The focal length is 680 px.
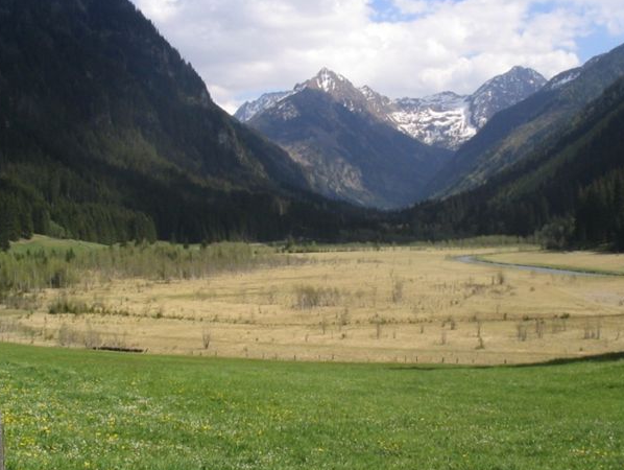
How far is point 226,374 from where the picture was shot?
31430 mm

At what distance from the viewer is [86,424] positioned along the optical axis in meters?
16.6

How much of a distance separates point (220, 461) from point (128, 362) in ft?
88.0

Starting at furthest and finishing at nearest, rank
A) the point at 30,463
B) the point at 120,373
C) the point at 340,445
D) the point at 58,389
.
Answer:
the point at 120,373 → the point at 58,389 → the point at 340,445 → the point at 30,463

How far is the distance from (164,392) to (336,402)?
5966 mm

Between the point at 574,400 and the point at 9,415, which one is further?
the point at 574,400

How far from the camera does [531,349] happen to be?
52600 mm

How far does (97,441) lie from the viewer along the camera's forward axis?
48.1ft

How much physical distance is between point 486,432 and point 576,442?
2381 millimetres

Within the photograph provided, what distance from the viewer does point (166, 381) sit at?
26.7 m

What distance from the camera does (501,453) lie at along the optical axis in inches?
608

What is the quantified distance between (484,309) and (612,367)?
46.8 meters

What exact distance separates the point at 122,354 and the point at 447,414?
3032 cm

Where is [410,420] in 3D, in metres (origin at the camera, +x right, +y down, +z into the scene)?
(2.92, 5.48, 19.92)

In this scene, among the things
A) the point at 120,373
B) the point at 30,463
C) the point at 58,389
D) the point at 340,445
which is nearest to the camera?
the point at 30,463

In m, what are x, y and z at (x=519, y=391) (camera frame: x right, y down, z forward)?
(8.37, 6.31, 26.99)

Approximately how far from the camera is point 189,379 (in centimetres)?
2793

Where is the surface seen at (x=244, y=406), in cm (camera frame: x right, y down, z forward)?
(-208, 535, 2128)

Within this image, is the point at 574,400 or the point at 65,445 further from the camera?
the point at 574,400

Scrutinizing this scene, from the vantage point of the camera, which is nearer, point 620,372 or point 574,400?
point 574,400

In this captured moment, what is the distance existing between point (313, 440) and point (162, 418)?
4.34 m

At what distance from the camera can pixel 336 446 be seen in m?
16.0

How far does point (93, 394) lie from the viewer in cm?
2183
